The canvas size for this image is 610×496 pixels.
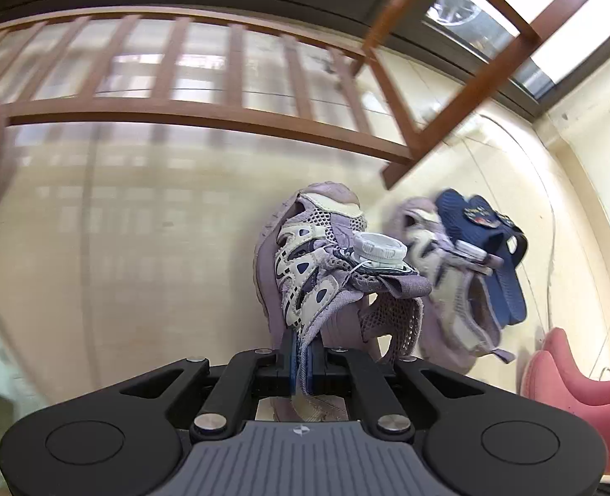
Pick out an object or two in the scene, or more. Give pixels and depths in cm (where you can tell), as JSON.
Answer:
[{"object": "lilac mesh sandal", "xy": [320, 269]}, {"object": "navy slides", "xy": [498, 290], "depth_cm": 35.0}]

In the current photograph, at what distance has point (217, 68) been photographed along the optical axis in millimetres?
348

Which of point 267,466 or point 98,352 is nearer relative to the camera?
point 267,466

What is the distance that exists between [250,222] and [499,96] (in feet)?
3.348

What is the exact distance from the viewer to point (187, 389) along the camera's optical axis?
7.3 centimetres

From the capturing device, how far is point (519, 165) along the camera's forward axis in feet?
2.181

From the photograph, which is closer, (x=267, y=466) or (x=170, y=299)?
(x=267, y=466)

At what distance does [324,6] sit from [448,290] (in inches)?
21.80

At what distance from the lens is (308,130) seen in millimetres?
277

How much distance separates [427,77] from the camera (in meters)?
0.626

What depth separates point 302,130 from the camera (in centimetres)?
27.4

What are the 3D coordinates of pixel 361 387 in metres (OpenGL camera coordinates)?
(0.015, -0.036, -0.076)

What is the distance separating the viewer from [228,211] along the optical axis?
27.0cm

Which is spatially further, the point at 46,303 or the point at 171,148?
the point at 171,148

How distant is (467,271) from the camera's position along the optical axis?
25.2 cm

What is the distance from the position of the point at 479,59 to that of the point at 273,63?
25.65 inches

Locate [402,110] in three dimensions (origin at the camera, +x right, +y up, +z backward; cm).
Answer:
(11.5, 16.5, -33.5)

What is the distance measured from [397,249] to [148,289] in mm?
181
